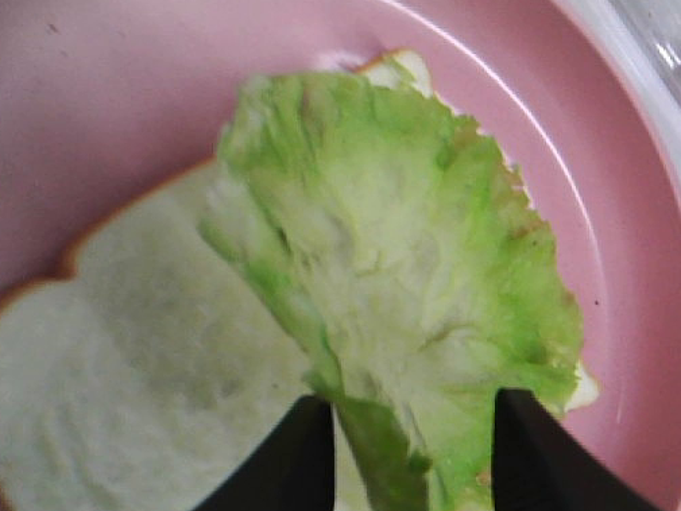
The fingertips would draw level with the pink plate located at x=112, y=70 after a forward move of 59 millimeters.
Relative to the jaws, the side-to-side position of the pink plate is 67 millimeters to the left.
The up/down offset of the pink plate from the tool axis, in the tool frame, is 59 millimeters up.
